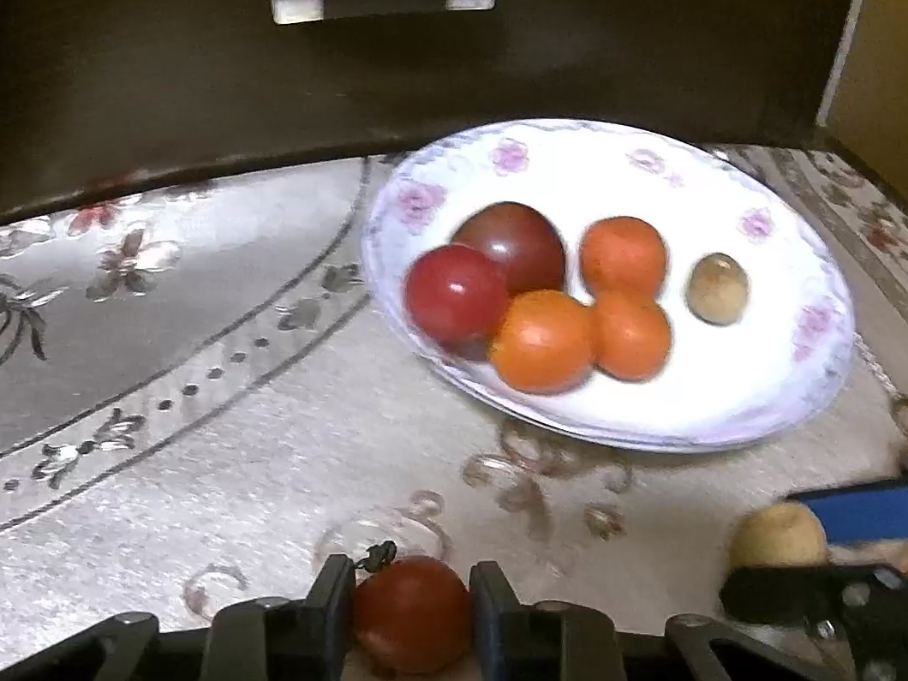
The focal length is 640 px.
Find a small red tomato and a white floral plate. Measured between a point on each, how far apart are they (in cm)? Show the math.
Small red tomato: pixel (452, 289), depth ~ 17.4 cm
White floral plate: pixel (733, 385), depth ~ 20.3 cm
Gap across the image ~ 10.4 cm
Depth gap = 20.3 - 17.4 = 2.9 cm
Straight-line distance = sqrt(gap across the image**2 + depth gap**2) = sqrt(10.4**2 + 2.9**2) = 10.8 cm
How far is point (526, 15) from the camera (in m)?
0.247
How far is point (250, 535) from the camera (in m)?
0.180
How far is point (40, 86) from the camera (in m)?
0.222
